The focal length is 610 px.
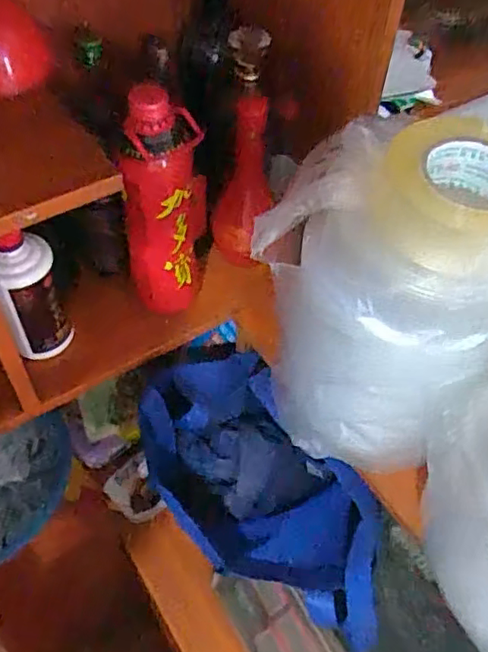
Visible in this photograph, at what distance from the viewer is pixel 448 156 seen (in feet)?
1.66

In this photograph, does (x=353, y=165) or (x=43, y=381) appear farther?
(x=43, y=381)

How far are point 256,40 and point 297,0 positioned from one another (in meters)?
0.07

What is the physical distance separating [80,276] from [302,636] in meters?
0.51

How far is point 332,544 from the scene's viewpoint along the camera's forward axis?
70.3cm

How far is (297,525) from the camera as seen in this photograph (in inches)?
28.66

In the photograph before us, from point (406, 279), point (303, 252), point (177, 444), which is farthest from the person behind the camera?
point (177, 444)

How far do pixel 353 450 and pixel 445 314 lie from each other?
0.20 m

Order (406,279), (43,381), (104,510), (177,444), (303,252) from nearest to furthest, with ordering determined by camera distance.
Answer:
(406,279) < (303,252) < (43,381) < (177,444) < (104,510)

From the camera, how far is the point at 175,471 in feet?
2.50

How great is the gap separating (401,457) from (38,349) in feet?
1.38

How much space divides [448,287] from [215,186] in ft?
1.14

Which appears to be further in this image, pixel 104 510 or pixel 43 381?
pixel 104 510

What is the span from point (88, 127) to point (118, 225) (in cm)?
11.3

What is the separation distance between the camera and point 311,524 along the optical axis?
28.47 inches

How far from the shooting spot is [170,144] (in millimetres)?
576

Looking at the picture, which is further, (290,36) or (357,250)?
(290,36)

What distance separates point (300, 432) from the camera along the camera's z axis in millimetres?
673

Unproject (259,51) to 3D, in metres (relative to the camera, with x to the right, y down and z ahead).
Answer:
(0.016, -0.297, 0.652)

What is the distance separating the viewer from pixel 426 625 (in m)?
0.73

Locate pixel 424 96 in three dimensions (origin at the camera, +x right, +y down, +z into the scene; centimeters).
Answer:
(22.2, -28.2, 74.8)

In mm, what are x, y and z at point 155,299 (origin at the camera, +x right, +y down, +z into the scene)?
(-105, -31, 720)

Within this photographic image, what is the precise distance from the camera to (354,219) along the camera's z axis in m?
0.50
